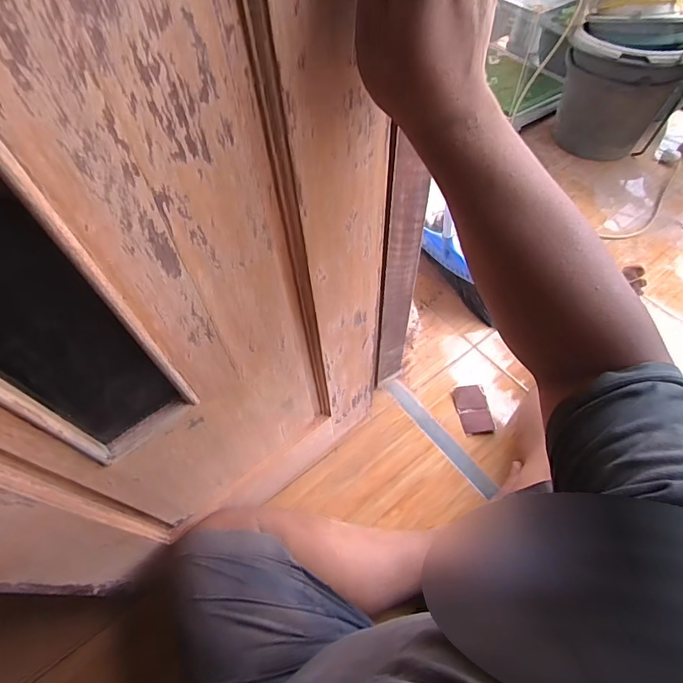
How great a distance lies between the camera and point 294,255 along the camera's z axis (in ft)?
1.24

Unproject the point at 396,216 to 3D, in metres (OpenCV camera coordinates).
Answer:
(0.065, -0.147, 0.500)

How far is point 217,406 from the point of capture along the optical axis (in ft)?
1.53

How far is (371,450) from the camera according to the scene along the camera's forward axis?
793 mm

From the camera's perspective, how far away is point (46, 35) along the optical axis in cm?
17.9

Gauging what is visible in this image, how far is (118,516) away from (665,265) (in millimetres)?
1244

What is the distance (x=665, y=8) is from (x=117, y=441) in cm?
149.3

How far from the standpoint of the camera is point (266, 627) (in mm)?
514

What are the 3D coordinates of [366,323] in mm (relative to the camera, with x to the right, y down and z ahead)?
(33, -23, 555)

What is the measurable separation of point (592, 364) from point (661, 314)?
0.89 m

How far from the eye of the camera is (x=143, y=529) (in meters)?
0.53

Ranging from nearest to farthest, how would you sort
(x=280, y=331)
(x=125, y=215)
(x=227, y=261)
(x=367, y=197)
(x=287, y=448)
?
1. (x=125, y=215)
2. (x=227, y=261)
3. (x=367, y=197)
4. (x=280, y=331)
5. (x=287, y=448)

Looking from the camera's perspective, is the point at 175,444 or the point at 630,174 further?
the point at 630,174

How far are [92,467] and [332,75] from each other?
37.4cm

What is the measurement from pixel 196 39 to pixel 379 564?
612 millimetres

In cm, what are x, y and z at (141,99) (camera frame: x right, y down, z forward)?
(-10.2, -12.4, 21.8)

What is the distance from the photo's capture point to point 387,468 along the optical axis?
77.6cm

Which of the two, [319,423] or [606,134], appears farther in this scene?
[606,134]

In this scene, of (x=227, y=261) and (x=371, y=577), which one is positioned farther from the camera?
(x=371, y=577)

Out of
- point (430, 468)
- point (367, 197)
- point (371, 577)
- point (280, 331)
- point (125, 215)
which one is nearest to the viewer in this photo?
point (125, 215)

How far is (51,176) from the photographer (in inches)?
8.44

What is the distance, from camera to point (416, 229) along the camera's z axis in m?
0.55

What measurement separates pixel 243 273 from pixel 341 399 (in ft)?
1.20
